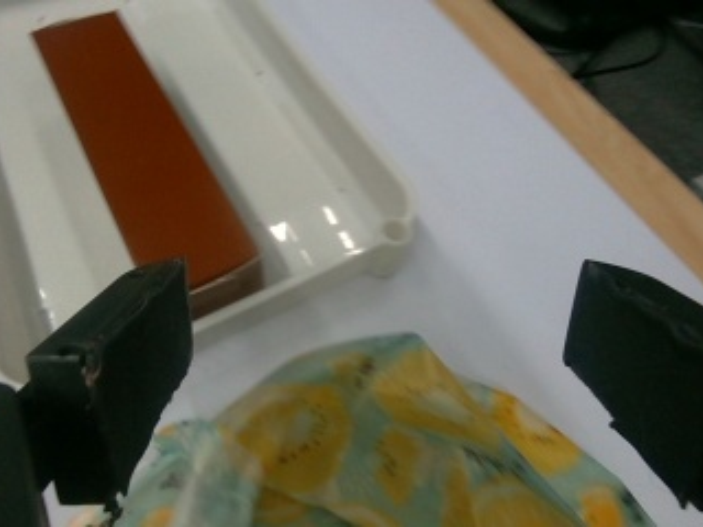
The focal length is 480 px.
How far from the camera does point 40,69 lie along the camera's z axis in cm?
30.7

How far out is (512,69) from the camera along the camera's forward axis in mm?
397

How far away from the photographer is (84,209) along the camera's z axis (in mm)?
261

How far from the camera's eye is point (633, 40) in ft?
4.809

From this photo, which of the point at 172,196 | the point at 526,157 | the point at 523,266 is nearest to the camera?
the point at 172,196

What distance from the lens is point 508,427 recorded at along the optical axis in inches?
8.60

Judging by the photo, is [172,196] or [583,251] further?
[583,251]

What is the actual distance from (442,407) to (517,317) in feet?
0.387

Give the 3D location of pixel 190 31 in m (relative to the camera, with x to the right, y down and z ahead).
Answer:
(-0.118, -0.170, 0.343)

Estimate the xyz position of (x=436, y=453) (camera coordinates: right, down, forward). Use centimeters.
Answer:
(3.3, 7.5, 19.0)

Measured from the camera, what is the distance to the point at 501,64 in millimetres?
397

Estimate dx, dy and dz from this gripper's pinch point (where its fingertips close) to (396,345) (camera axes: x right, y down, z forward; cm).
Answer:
(1.2, 2.3, 5.8)

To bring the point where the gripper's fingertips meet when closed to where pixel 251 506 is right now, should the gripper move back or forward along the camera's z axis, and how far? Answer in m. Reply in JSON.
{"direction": "forward", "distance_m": 0.022}

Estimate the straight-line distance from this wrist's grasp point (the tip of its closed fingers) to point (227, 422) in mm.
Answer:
62

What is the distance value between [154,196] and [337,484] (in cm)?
14.3

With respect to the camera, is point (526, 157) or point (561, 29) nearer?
point (526, 157)

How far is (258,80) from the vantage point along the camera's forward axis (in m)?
0.326

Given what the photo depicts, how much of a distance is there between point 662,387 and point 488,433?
3.78 inches

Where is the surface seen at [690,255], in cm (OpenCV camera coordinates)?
(22.6, -0.5, 32.7)

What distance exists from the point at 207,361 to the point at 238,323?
0.090 ft

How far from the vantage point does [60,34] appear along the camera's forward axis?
0.821ft

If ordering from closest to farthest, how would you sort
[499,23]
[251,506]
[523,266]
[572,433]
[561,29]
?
[251,506] → [572,433] → [523,266] → [499,23] → [561,29]

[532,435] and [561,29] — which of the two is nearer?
[532,435]

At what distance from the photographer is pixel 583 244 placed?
0.295 meters

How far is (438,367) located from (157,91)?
191 millimetres

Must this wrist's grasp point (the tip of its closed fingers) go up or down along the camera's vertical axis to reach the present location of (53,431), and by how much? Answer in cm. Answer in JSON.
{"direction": "down", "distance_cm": 1.7}

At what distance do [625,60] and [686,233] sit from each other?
134.1cm
